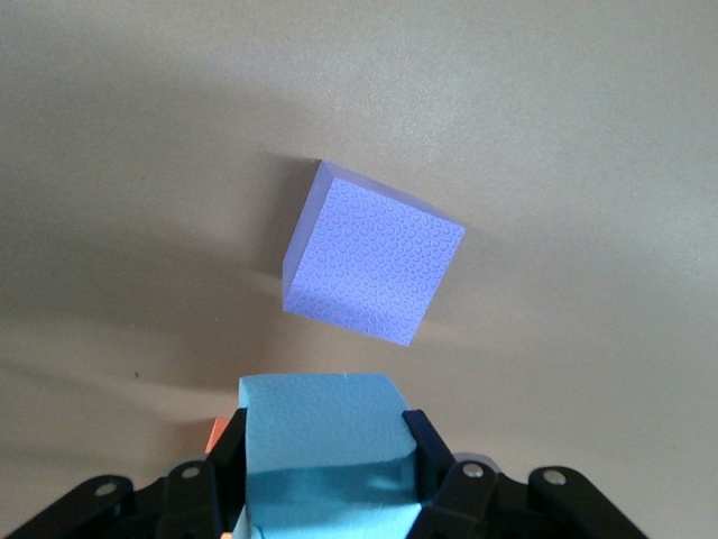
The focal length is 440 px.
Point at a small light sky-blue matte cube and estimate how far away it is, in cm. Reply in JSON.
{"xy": [325, 445], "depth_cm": 13.2}
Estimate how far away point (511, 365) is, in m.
0.279
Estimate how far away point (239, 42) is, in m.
0.189
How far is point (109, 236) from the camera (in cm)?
21.0
